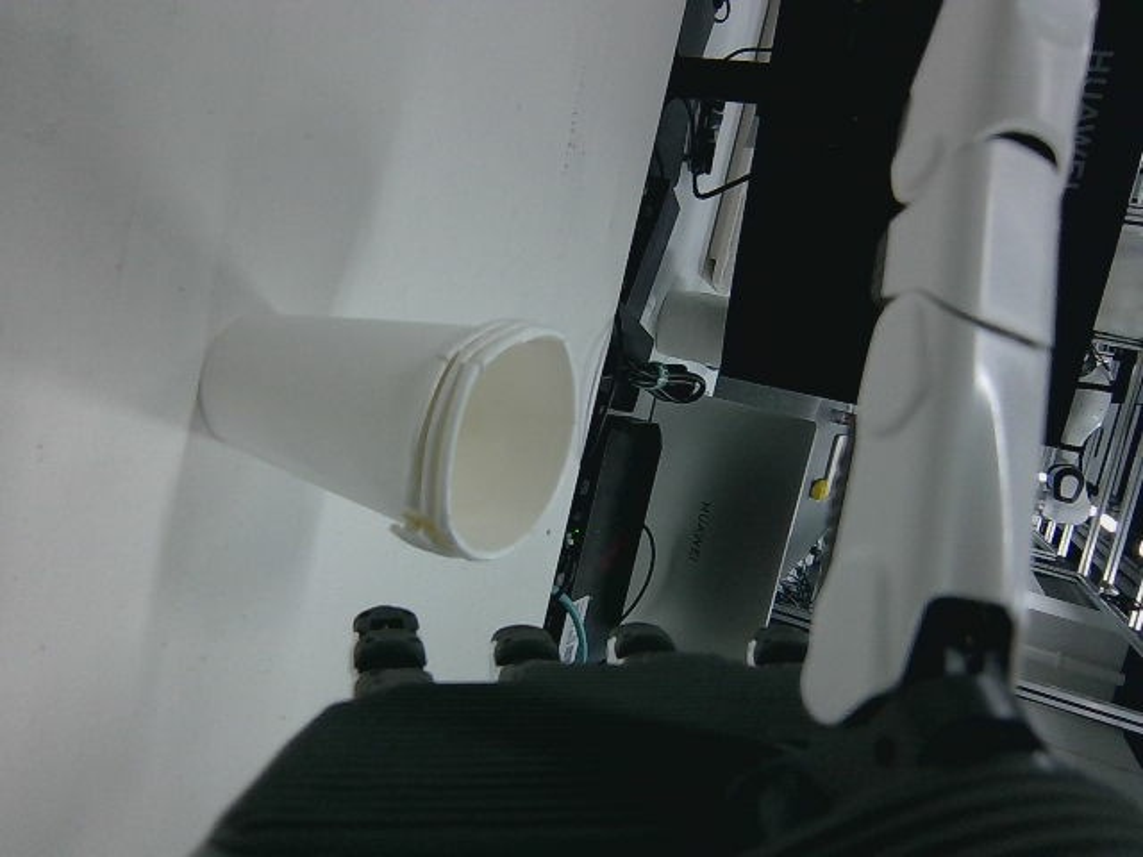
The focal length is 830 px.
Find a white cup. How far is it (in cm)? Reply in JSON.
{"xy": [393, 431], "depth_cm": 24.0}
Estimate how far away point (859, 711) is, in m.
0.078
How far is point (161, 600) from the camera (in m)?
0.305
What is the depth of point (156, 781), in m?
0.323
